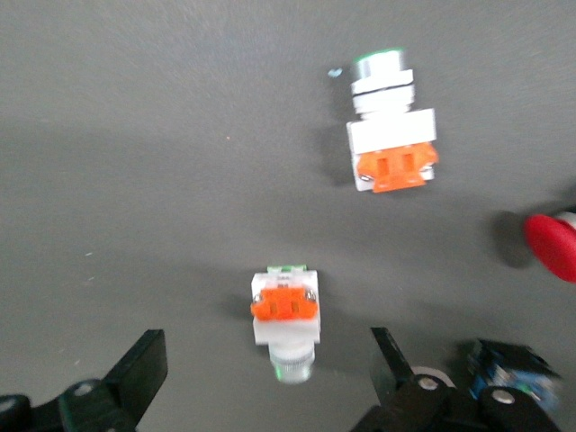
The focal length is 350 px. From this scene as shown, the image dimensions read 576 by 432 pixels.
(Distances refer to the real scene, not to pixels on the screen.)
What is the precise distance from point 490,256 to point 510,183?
0.139 feet

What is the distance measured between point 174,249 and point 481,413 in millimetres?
172

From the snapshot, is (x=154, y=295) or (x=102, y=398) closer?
(x=102, y=398)

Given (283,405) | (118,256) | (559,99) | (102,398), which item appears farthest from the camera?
(283,405)

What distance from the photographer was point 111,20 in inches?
6.92

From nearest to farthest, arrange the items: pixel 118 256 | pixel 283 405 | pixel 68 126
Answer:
pixel 68 126 → pixel 118 256 → pixel 283 405

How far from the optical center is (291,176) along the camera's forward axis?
0.193 meters

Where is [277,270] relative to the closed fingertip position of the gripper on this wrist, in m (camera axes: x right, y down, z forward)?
(0.003, -0.032, 0.042)

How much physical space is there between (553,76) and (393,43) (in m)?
0.079

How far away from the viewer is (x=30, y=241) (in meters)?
0.217

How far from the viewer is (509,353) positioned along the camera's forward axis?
0.670 feet

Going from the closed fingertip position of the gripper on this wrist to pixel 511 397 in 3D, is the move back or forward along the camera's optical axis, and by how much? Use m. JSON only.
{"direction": "back", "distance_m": 0.070}

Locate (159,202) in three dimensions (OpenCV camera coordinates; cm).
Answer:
(-7.6, -1.0, 20.3)

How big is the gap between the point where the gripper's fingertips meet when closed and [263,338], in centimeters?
2.8

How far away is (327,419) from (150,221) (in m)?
0.178

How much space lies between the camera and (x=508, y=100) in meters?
0.173

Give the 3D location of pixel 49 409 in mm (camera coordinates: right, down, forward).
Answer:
(-72, 57, 104)

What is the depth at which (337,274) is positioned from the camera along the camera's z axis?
20.8 cm

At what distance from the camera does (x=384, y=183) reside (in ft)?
0.530

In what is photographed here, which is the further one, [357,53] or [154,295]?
[154,295]

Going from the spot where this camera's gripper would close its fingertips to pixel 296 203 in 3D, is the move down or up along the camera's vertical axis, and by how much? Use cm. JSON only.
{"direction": "up", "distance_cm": 7.1}

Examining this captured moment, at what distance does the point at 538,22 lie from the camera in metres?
0.162

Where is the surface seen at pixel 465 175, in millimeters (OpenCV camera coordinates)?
(93, -24, 185)

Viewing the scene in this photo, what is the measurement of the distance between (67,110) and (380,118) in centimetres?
16.7

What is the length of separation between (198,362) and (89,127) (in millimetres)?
161

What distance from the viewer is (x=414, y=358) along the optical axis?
22.1cm
